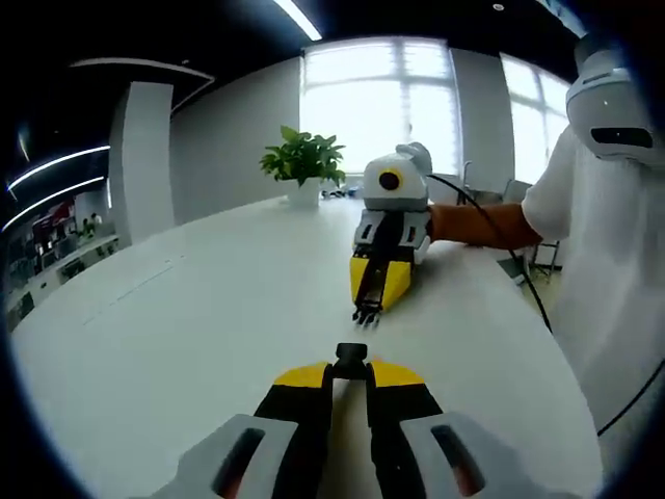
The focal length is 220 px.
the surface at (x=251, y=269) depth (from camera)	11.4 inches
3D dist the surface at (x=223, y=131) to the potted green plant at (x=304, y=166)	99.3 inches
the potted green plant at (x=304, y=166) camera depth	32.2 inches
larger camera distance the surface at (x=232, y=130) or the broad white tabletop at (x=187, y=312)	the surface at (x=232, y=130)
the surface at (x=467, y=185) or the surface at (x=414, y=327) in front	the surface at (x=414, y=327)
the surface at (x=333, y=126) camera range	83.3 inches
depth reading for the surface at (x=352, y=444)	3.2 inches
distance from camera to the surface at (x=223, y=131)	91.6 inches
